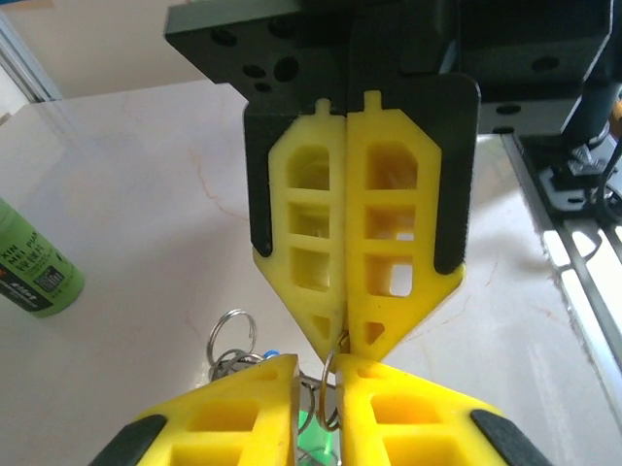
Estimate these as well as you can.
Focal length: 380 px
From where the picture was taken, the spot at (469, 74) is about 3.9 inches away.
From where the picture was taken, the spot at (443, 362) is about 9.2 inches away.
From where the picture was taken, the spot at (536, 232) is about 11.2 inches away.
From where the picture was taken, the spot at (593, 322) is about 9.2 inches away.
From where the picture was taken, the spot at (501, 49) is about 3.5 inches away.
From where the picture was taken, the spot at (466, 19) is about 3.5 inches away.
